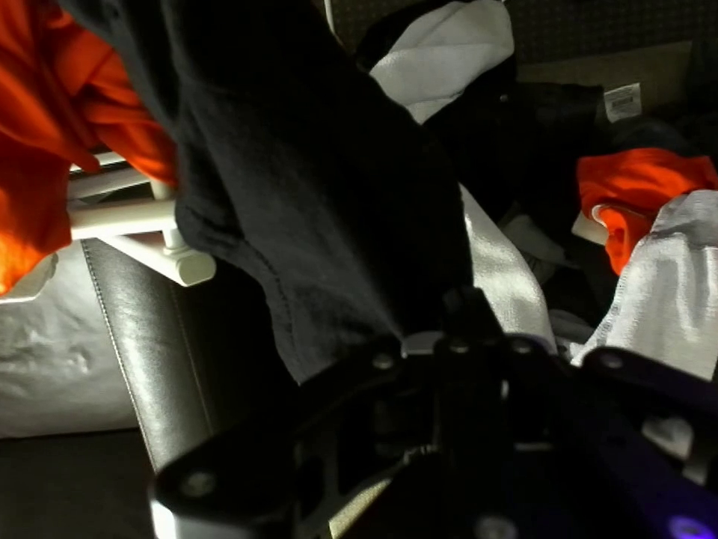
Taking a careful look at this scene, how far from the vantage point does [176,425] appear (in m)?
0.74

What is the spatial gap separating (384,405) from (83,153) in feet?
0.62

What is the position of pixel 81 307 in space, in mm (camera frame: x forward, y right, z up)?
(969, -488, -67)

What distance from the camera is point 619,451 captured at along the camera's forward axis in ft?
0.28

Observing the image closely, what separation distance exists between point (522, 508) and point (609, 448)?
0.02 m

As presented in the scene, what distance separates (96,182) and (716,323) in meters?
0.54

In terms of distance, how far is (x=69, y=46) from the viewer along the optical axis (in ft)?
0.72

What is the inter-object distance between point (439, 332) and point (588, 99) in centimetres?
53.1

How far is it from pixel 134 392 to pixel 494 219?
534 mm

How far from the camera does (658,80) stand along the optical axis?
2.378ft

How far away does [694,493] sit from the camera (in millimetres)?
74

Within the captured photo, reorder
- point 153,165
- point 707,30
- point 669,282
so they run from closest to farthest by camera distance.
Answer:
point 153,165
point 669,282
point 707,30

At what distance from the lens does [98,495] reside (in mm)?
962

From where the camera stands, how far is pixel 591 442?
8.9cm

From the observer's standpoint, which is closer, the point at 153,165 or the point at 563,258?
the point at 153,165

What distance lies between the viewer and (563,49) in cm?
114.1

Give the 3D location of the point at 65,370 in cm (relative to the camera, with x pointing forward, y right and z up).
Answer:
(102.4, -54.7, -18.8)

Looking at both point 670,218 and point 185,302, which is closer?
point 670,218

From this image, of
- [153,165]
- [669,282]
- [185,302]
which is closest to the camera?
[153,165]

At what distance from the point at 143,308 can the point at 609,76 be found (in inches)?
26.77

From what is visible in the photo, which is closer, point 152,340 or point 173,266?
point 173,266

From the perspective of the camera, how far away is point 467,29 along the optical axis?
62.9 centimetres

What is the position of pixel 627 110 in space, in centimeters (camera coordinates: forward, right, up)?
(72.9, 35.6, 21.1)
